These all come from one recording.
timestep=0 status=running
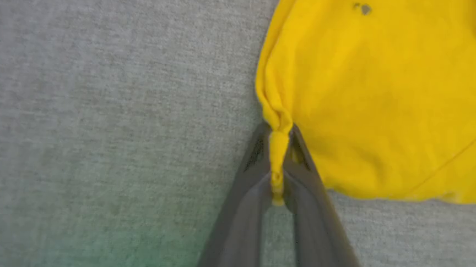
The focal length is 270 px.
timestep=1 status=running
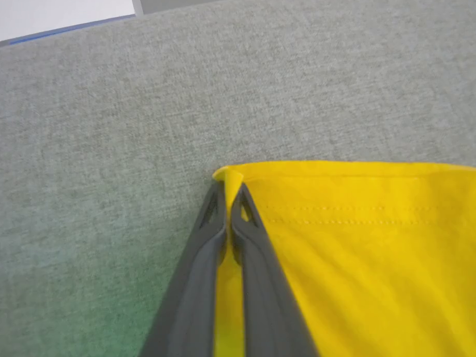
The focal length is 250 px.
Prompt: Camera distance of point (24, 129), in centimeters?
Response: 9.8 cm.

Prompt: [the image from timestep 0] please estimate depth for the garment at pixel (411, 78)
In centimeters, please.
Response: 10.0 cm.

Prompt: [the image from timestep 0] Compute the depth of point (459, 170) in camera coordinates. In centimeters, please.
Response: 9.3 cm.

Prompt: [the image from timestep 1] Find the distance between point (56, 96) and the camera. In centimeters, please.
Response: 10.2 cm.

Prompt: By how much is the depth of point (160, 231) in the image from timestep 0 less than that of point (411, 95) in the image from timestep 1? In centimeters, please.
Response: 2.6 cm.

